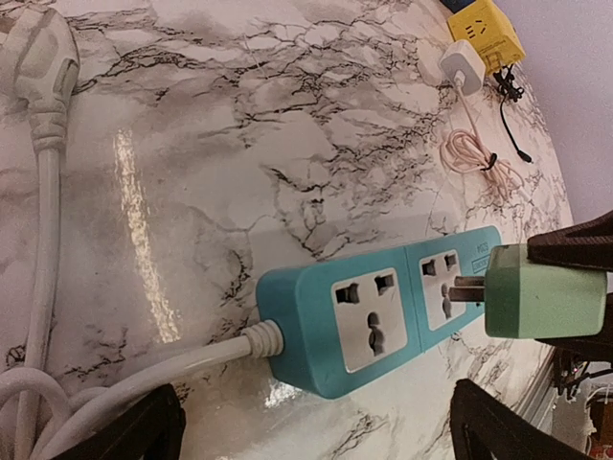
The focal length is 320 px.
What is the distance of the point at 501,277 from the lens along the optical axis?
0.10 m

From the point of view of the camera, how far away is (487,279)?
0.10m

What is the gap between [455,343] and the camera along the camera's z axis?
194 millimetres

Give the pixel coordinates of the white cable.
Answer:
[144,379]

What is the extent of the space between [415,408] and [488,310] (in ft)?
0.33

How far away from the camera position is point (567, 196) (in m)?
0.49

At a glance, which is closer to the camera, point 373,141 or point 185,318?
point 185,318

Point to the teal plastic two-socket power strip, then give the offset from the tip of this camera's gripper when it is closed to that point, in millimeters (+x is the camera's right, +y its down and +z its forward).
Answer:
[316,316], offset (0, -27, 11)

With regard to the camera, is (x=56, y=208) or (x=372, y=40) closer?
(x=56, y=208)

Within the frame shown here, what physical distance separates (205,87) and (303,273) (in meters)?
0.09

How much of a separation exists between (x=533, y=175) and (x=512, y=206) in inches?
4.44

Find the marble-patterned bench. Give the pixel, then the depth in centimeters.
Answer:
[287,125], 14.8 centimeters

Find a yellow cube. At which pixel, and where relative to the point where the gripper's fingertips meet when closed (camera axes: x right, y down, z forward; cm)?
(487, 29), offset (17.7, -26.4, 15.7)

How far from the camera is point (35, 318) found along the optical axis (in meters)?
0.08

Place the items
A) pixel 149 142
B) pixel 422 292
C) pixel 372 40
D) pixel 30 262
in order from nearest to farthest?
pixel 30 262 < pixel 149 142 < pixel 422 292 < pixel 372 40

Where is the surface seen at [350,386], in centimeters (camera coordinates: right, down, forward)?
(1.3, 5.3, 10.6)

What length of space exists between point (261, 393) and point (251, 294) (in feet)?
0.14

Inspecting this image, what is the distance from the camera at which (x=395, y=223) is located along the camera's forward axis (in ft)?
0.58

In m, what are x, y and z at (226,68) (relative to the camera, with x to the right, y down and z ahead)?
(-0.040, -0.079, 0.134)

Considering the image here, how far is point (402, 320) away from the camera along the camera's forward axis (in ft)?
0.41

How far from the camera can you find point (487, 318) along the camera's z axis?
10.0 cm

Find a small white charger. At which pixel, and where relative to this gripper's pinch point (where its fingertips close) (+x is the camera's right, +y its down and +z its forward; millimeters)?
(462, 65), offset (129, -201, 141)
